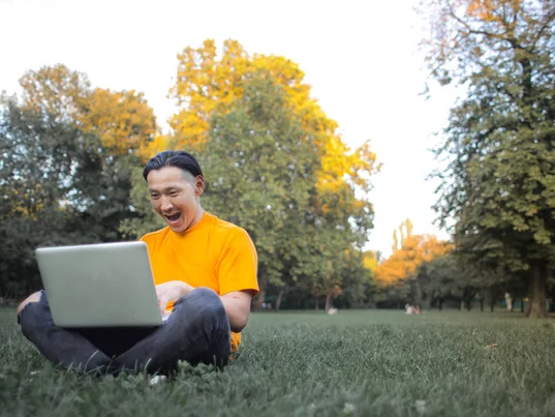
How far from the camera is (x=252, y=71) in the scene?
68.5 ft

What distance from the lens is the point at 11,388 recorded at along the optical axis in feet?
7.53

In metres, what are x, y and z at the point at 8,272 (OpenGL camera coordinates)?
(-16.75, -3.99, -30.43)

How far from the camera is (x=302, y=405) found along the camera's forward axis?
216 centimetres

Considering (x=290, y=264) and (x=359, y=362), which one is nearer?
(x=359, y=362)

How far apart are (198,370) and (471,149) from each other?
16151 mm

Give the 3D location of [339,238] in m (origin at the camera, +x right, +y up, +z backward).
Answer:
(2.86, -1.38, -22.37)

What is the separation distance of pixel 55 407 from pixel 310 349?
10.2ft

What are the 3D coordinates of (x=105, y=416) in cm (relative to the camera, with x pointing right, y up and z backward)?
(-66, -80, -188)

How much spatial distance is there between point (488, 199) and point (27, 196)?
2252 centimetres

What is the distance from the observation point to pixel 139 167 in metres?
23.5

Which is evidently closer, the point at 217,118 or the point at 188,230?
the point at 188,230

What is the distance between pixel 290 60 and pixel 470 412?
68.5 feet

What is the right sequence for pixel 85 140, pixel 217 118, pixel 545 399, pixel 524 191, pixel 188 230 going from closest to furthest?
pixel 545 399 → pixel 188 230 → pixel 524 191 → pixel 217 118 → pixel 85 140

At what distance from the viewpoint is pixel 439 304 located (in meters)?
61.4

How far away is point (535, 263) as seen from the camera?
1806 cm

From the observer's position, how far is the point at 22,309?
2950mm

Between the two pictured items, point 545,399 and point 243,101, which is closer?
point 545,399

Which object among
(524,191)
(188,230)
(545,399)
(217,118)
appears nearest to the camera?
(545,399)

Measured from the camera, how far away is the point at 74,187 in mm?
26879

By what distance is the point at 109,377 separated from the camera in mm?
2520

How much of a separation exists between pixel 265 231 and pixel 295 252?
1.87 metres

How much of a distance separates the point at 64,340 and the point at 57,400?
2.53 ft
